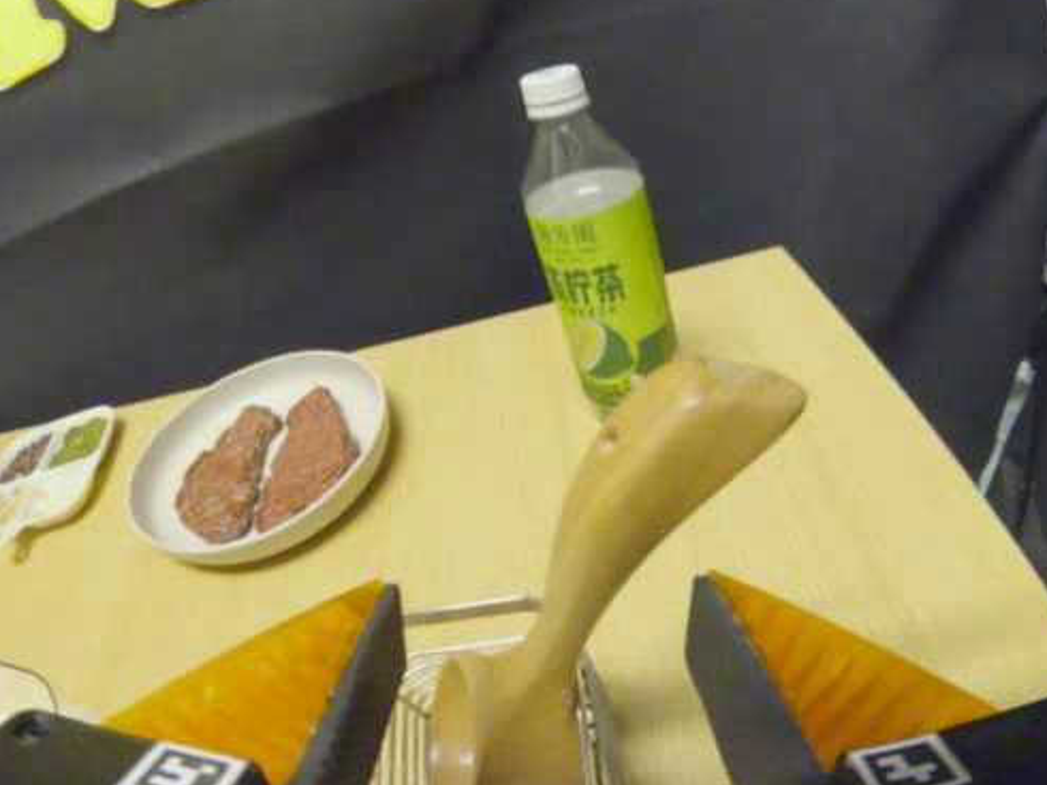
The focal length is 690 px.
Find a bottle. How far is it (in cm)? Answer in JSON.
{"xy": [597, 257], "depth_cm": 32.6}
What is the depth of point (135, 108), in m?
0.569
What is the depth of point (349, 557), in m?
0.350
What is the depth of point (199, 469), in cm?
43.5
